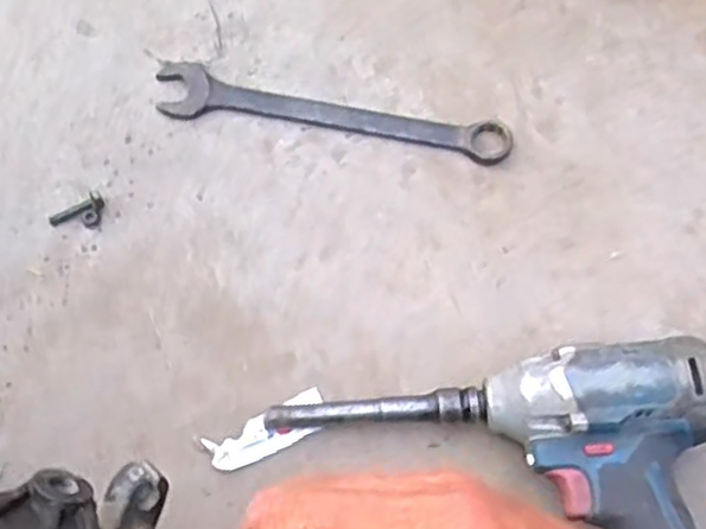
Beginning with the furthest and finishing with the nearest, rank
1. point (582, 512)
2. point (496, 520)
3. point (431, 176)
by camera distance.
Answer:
point (431, 176)
point (582, 512)
point (496, 520)

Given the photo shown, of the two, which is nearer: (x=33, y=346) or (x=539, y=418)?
(x=539, y=418)

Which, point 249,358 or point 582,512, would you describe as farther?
point 249,358

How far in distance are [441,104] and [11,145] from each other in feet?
0.99

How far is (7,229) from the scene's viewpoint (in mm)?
542

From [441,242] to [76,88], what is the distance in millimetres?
279

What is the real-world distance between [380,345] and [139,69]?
0.26 meters

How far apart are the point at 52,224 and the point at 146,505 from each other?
29.8 centimetres

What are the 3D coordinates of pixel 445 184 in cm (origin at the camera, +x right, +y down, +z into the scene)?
(6.2, -5.4, 56.9)

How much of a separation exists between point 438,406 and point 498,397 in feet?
0.12

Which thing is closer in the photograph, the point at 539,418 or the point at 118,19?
the point at 539,418

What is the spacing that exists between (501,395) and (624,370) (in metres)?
0.07

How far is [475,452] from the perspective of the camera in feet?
1.66

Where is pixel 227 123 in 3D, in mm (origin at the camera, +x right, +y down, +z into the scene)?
(-87, -97, 572)

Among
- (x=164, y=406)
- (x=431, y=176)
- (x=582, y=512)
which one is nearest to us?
(x=582, y=512)

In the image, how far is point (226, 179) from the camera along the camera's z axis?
56.1 centimetres

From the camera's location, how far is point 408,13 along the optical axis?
613 millimetres

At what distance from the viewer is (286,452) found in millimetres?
504

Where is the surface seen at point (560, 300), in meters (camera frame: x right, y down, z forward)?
(0.134, 0.024, 0.549)

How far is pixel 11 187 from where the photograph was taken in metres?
0.55

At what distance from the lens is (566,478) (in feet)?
1.54

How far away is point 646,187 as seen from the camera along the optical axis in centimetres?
57.7

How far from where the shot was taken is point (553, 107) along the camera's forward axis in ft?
1.96
